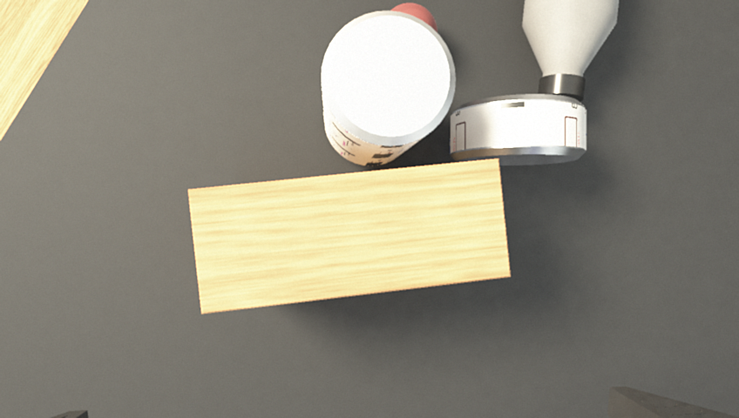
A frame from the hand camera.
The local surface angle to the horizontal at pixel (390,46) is 0 degrees.
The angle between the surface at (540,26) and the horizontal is 69 degrees.
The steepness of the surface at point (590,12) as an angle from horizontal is 27 degrees.
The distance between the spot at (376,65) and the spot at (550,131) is 11 centimeters.
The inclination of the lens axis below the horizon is 85 degrees.
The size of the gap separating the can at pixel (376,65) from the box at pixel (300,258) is 1 centimeter.
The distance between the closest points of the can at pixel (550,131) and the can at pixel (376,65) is 2 centimeters.
